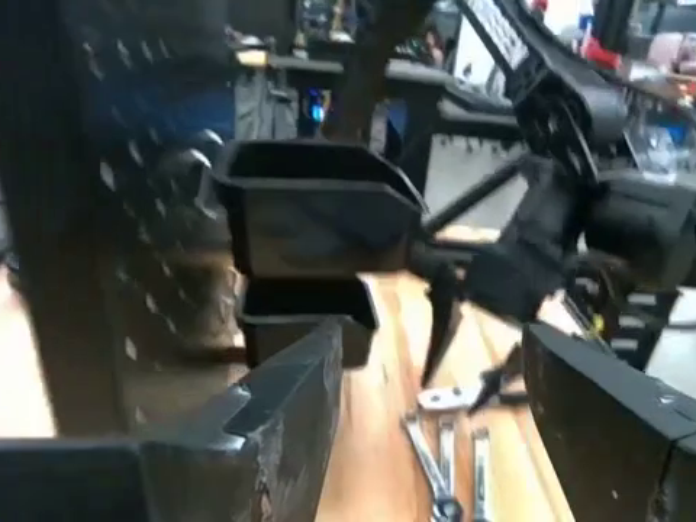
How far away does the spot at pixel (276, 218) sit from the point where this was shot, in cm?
23.1 cm.
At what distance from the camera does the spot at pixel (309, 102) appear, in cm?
110.0 cm.
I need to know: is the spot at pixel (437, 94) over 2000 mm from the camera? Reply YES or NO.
NO.
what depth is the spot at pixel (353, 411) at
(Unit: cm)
40.6 cm.
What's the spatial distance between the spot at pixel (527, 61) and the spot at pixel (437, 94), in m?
0.717 m.
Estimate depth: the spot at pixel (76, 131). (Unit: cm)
10.7 cm.
